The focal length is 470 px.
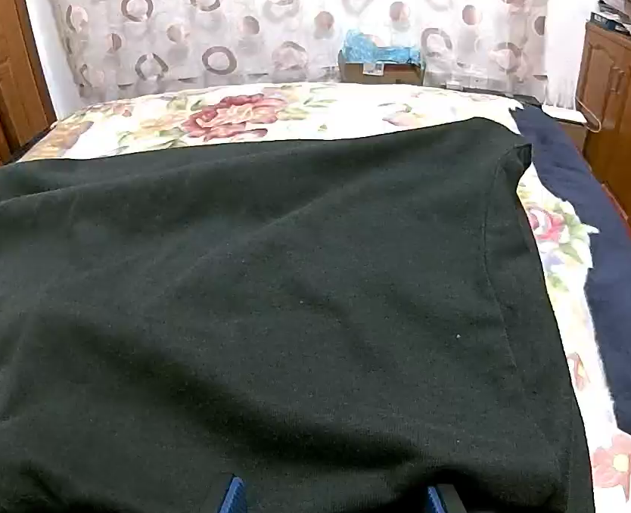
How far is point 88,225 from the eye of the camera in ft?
0.71

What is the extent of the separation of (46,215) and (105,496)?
0.540ft

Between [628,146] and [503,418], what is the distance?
1.75 meters

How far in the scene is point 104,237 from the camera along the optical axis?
0.21 m

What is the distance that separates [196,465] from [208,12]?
7.011 feet

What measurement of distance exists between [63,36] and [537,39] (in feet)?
7.01

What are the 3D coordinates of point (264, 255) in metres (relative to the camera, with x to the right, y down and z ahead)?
(-0.019, -0.001, 0.179)

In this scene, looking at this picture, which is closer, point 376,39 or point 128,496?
point 128,496

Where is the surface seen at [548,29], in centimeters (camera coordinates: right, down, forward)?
(95.4, -104.4, 171.8)

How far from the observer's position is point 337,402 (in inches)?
4.90

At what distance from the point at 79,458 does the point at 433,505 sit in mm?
103

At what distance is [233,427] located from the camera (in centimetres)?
12.5

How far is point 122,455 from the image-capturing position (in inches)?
4.89

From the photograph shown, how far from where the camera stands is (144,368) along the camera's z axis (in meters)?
0.14

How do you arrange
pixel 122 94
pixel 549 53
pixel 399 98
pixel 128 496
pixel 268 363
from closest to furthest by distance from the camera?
1. pixel 128 496
2. pixel 268 363
3. pixel 399 98
4. pixel 549 53
5. pixel 122 94

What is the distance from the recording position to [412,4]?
5.776 feet

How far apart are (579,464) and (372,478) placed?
0.205ft

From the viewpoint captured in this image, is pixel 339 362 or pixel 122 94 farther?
pixel 122 94

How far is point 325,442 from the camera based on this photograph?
0.380 ft

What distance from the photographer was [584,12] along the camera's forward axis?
1620mm

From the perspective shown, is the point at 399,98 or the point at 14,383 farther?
the point at 399,98

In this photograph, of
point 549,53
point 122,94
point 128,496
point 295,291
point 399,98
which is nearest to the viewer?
point 128,496

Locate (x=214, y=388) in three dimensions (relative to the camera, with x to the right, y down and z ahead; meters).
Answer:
(-0.029, 0.037, 0.131)
